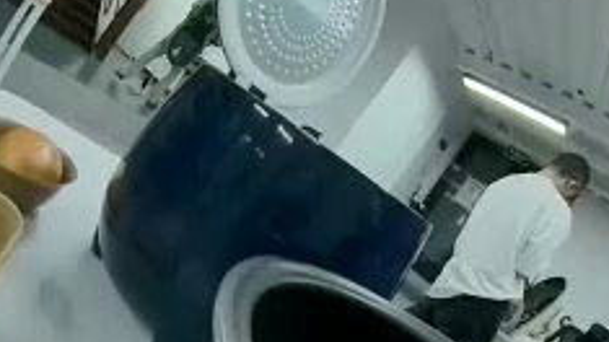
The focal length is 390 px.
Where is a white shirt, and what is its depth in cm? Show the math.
Location: (517, 250)
Endpoints: (464, 223), (544, 271)
Size in the image = √((544 - 464)² + (271 - 223)²) = 93 px
Real size ≈ 34.9 cm
Depth = focal length · real size / size in the image = 390 · 34.9 / 93 = 146.4 cm
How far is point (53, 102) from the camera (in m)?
2.581
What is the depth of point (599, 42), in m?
2.585
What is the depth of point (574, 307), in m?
4.286
